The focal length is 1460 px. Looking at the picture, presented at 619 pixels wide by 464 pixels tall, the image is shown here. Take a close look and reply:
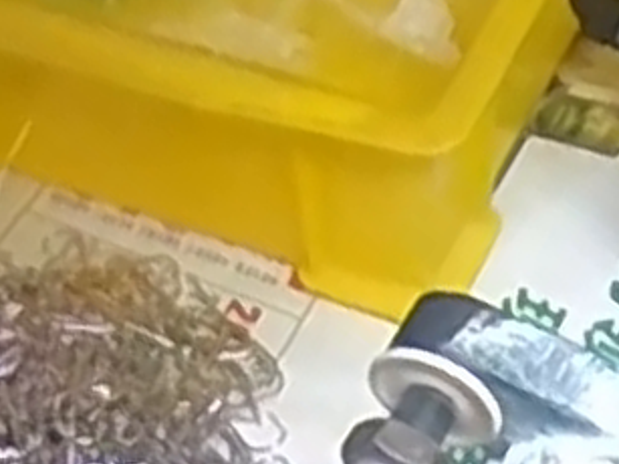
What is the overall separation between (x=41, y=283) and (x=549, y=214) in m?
0.132

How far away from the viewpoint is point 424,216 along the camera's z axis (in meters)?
0.360

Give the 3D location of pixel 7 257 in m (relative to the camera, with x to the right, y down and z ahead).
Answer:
(-0.077, 0.007, 0.380)

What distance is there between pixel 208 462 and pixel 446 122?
97mm

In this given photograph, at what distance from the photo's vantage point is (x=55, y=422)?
0.332 meters

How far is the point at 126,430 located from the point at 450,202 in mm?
97

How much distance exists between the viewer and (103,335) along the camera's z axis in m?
0.353

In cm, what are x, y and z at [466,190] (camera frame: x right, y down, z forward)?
(3.9, -1.0, 36.3)

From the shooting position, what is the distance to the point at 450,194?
1.183ft

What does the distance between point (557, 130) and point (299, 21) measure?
0.077 meters

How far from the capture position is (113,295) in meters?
0.369

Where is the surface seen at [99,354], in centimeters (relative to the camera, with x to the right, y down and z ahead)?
(-4.9, 2.9, 34.6)

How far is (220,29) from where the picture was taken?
399 mm

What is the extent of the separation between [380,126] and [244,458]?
8.7 cm

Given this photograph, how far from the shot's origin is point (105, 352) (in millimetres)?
347

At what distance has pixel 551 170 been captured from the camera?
0.392 metres

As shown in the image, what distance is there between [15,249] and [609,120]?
0.536ft

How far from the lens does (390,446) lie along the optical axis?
7.47 inches
